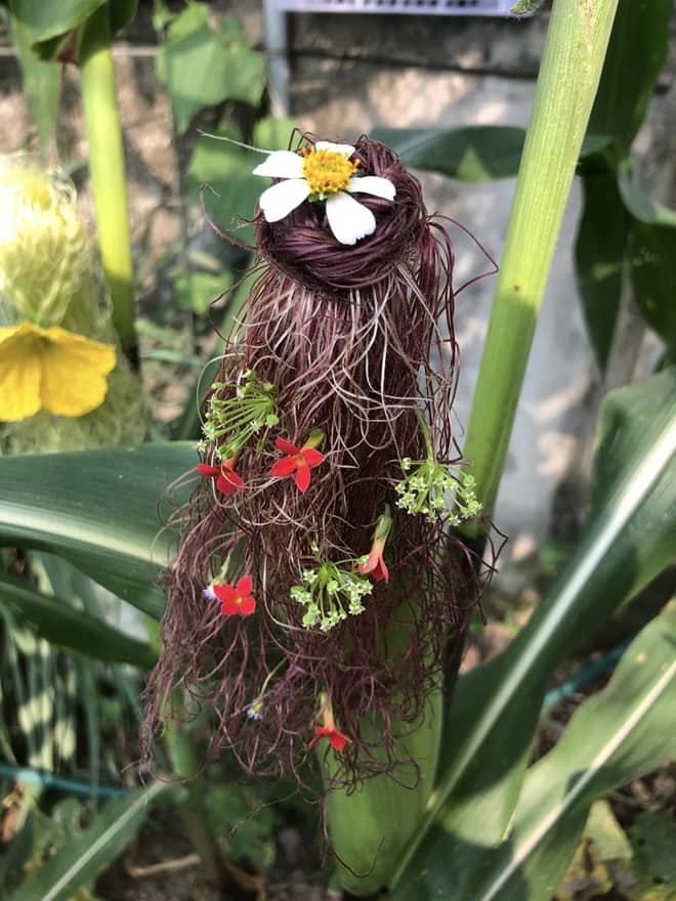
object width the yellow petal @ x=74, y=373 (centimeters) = 2.7
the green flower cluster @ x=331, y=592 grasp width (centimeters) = 2.2
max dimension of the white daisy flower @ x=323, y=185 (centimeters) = 3.1
